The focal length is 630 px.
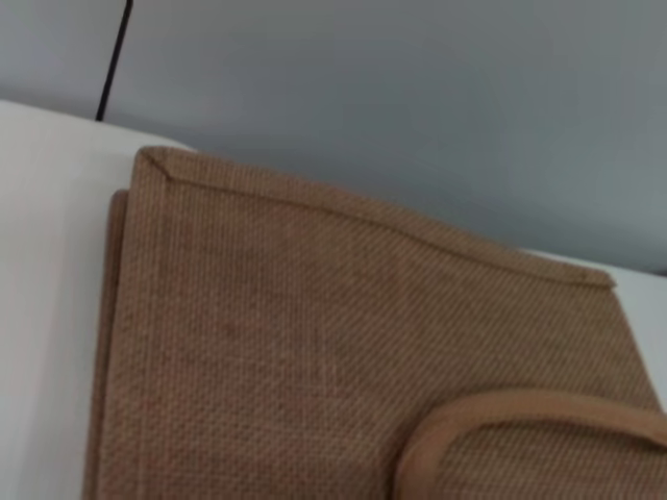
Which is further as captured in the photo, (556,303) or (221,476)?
(556,303)

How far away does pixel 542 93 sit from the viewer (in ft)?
1.058

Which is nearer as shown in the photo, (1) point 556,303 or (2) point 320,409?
(2) point 320,409

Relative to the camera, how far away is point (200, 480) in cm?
20.4

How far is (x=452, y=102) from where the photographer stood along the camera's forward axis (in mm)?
323

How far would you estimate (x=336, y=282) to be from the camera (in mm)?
270

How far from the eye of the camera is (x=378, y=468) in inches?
9.13

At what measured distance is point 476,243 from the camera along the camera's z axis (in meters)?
0.318

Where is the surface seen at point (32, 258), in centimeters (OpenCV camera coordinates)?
(-11.2, 0.2, 24.5)

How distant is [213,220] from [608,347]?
0.679 feet

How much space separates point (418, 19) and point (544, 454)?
19.7 centimetres

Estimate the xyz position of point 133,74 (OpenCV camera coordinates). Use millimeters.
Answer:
(-90, -84, 301)

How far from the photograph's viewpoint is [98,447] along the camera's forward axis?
20.1 cm

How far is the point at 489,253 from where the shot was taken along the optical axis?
1.048 ft

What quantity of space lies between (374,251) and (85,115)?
0.157m

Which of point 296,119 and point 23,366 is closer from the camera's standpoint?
point 23,366

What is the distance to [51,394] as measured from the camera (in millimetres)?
220

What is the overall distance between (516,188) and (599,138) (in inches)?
2.01

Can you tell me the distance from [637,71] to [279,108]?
0.177m

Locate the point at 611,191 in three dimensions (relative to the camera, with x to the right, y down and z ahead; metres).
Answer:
(0.169, -0.036, 0.380)

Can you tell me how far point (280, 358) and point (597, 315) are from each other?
183mm
